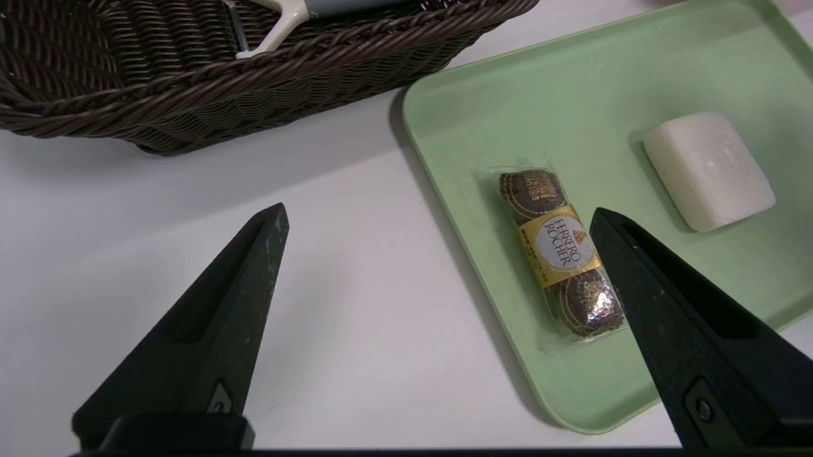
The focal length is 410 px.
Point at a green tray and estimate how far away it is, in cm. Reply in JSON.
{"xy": [557, 105], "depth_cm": 33.0}
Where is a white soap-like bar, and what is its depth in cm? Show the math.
Position in the image: (712, 176)
Endpoints: (678, 118), (738, 220)
Size in the image = sqrt((738 - 678)^2 + (220 - 118)^2) = 118 px
Physical size ≈ 8.5 cm
Distance = focal length * physical size / size in the image = 410 * 8.5 / 118 = 29.5 cm
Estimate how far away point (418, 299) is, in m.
0.268
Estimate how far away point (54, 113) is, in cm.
17.6
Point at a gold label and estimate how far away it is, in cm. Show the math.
Position in the image: (554, 238)
Endpoints: (544, 215), (571, 277)
Size in the image = sqrt((571 - 544)^2 + (277 - 215)^2) = 68 px
Physical size ≈ 4.2 cm
Distance = focal length * physical size / size in the image = 410 * 4.2 / 68 = 25.3 cm
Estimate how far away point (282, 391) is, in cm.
24.1
